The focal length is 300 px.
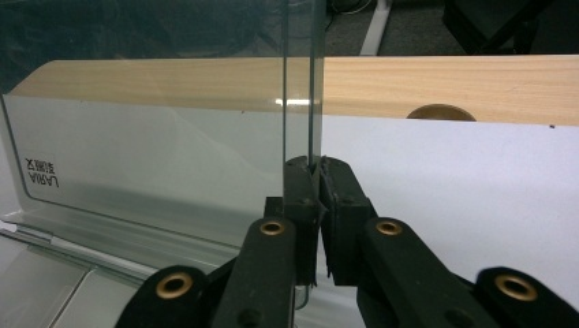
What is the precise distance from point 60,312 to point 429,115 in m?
0.27

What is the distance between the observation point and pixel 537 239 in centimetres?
13.6

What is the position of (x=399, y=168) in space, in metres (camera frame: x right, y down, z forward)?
(0.066, 0.003, 0.174)

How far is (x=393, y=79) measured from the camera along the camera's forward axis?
0.823 ft

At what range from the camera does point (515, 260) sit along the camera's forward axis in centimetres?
13.3

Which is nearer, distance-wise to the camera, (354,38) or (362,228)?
(362,228)

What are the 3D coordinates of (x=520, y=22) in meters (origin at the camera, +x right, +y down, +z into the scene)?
(0.333, -0.203, 0.421)

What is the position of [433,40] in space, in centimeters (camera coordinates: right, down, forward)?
(60.4, -51.5, 122.4)

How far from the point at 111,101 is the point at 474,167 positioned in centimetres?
20.0

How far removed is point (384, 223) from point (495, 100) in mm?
198

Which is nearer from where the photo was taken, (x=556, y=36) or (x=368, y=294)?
(x=368, y=294)

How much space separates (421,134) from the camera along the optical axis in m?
0.18

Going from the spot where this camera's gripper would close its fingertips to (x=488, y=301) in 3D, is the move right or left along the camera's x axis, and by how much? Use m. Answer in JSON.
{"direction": "right", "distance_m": 0.029}

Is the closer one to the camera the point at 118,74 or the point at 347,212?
the point at 347,212

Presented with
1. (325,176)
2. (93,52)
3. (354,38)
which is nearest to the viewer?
(325,176)

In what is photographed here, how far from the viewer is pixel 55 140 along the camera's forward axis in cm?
16.9

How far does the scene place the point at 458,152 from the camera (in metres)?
0.17

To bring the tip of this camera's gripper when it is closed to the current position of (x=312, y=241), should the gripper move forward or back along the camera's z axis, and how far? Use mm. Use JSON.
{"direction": "back", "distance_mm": 34}

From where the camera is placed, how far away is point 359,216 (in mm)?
78

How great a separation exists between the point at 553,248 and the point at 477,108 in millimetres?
114

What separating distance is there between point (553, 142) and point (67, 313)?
0.29 m

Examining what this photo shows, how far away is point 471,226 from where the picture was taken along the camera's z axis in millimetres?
146

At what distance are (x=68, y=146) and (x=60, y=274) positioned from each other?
72 mm

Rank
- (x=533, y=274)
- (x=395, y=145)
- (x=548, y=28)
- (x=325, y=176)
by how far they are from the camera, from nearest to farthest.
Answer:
(x=325, y=176), (x=533, y=274), (x=395, y=145), (x=548, y=28)

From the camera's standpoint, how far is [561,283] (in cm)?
12.5

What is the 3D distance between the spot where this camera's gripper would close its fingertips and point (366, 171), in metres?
0.08

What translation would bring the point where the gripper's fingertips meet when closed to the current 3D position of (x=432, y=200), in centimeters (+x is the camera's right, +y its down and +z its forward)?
(6.8, 1.1, 4.7)
